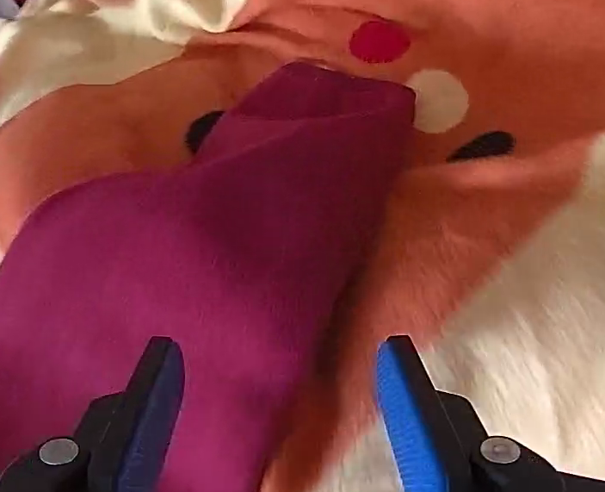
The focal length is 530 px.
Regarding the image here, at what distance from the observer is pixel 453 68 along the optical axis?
0.236 meters

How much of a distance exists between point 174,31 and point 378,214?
0.183m

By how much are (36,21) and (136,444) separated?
31.5 centimetres

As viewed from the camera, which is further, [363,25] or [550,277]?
[363,25]

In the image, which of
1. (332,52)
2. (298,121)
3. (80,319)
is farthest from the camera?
(332,52)

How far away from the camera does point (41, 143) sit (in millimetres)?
220

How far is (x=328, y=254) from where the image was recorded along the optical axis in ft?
0.504

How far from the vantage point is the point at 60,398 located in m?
0.150

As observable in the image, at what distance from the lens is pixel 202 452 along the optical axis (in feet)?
0.465

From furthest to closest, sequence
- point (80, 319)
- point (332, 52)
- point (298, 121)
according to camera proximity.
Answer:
point (332, 52) → point (298, 121) → point (80, 319)

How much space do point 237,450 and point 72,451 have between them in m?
0.072

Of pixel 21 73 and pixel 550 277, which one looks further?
pixel 21 73

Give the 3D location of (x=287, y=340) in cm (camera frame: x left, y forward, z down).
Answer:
(0.4, 14.3, 2.6)

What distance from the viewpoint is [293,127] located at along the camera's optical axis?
7.43 inches

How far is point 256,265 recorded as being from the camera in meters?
0.150

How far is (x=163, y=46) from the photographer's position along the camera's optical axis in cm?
28.4

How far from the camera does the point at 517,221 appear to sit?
0.146 metres

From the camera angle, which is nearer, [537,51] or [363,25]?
[537,51]

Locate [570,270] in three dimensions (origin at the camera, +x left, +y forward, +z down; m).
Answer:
(-0.071, 0.129, 0.007)

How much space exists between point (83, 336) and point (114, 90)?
0.157 m

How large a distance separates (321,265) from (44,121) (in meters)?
0.169

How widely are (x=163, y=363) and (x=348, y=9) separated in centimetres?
21.1

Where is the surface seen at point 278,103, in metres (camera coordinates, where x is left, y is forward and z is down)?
(0.010, 0.224, -0.061)
